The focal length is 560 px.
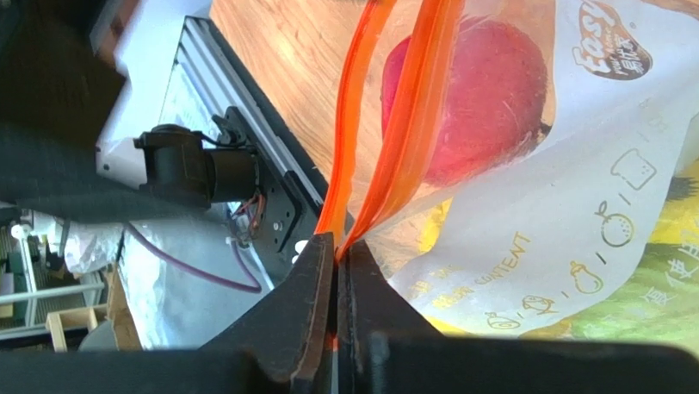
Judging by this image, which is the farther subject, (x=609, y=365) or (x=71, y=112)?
(x=71, y=112)

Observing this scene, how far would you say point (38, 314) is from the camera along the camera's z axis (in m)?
4.09

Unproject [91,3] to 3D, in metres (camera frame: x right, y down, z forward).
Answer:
(-0.087, -0.065, 0.182)

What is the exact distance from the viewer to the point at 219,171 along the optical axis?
23.96 inches

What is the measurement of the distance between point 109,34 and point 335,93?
14.59 inches

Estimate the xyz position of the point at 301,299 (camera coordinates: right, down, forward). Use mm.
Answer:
(-9, 18, 99)

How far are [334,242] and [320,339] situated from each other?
55mm

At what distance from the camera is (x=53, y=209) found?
0.472 feet

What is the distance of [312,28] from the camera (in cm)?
56.5

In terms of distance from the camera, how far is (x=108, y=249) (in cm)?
110.9

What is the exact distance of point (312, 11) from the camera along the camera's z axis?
56.4 centimetres

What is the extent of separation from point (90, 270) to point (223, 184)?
24.83 inches

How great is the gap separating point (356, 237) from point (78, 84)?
114 millimetres

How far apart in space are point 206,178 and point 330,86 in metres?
0.17

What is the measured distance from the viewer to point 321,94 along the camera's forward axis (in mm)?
560

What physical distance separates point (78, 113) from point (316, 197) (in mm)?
404

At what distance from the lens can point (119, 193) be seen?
14.7 cm

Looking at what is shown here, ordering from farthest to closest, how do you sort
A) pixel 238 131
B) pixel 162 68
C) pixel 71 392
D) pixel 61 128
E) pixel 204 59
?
pixel 162 68 > pixel 204 59 > pixel 238 131 > pixel 61 128 > pixel 71 392

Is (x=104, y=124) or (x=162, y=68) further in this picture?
(x=162, y=68)

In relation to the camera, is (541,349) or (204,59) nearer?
(541,349)

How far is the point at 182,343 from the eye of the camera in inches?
34.70

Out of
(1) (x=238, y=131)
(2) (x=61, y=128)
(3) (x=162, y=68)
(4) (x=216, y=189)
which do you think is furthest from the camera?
(3) (x=162, y=68)

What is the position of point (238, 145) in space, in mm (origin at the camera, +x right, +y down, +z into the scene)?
(-134, -63, 665)
